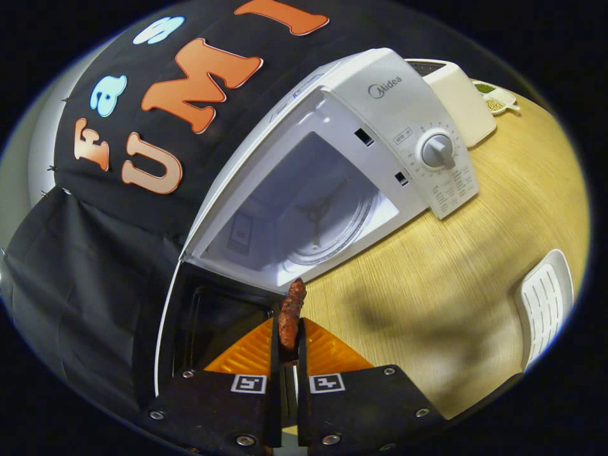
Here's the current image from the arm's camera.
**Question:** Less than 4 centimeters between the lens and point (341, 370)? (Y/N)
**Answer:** N

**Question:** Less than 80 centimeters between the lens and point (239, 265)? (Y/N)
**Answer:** Y

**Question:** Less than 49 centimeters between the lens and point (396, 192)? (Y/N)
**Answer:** Y

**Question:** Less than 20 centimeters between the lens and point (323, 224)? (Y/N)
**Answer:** N

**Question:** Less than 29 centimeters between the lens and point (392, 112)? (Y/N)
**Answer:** Y

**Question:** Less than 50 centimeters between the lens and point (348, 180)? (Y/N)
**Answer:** Y

